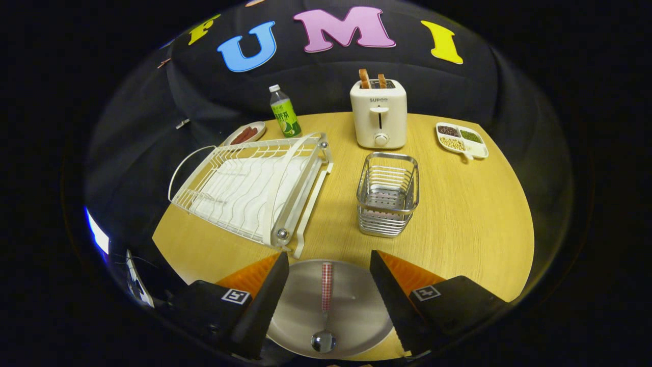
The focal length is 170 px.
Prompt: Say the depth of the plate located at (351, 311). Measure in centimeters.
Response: 16.2 centimeters.

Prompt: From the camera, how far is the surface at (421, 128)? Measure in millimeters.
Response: 415 millimeters.

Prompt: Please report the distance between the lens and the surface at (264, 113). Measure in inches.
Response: 27.0 inches.

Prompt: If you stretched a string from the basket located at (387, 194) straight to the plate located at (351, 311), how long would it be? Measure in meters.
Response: 0.221 meters.

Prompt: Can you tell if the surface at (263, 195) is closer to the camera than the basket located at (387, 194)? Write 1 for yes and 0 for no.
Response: 0

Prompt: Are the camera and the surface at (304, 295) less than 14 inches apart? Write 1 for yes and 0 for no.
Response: 1

